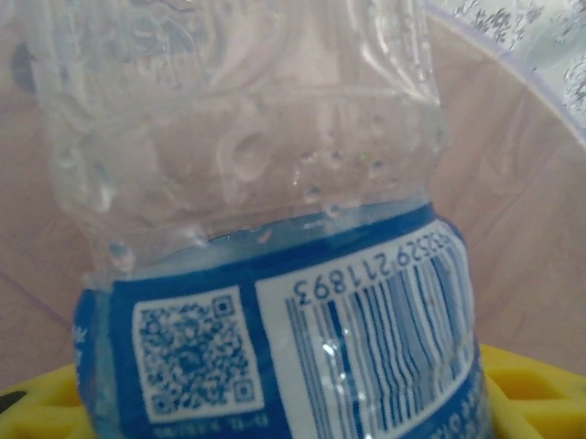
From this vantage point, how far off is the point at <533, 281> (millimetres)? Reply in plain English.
Measured from the camera, the point at <533, 281> is 153 mm away.
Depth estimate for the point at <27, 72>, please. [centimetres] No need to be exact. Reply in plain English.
In this image, the depth of the point at <27, 72> is roughly 14 cm.
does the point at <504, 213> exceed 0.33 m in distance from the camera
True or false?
false
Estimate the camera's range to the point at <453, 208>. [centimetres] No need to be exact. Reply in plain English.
The point at <453, 208> has a depth from the camera of 19 cm.
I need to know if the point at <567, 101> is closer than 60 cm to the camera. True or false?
true
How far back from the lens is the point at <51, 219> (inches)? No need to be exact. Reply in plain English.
Along the camera's viewing axis, the point at <51, 219> is 8 in out.
